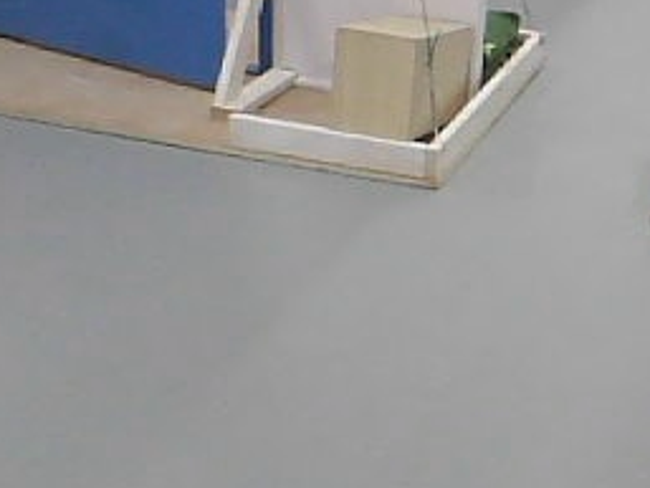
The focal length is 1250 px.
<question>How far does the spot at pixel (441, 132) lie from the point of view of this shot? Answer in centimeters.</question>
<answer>Depth: 306.9 cm.</answer>
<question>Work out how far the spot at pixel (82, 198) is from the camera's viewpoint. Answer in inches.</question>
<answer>Approximately 110.6 in.</answer>
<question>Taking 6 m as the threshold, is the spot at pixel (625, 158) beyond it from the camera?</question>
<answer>No</answer>
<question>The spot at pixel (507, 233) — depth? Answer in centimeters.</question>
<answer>268.8 cm from the camera.</answer>
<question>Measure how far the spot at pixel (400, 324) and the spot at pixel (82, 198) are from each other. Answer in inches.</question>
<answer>34.3 in or so.</answer>
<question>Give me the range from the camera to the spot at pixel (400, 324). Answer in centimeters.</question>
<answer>Its depth is about 229.5 cm.</answer>
